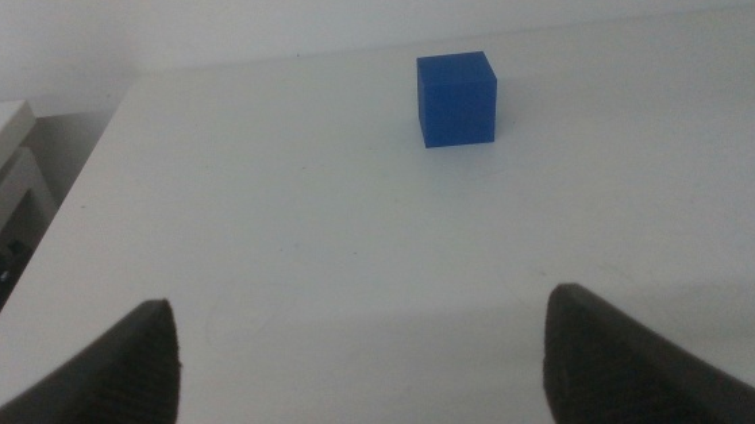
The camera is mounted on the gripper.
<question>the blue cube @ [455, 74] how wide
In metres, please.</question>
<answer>~0.051 m</answer>
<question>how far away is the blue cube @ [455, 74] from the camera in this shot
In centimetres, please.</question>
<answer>~42.7 cm</answer>
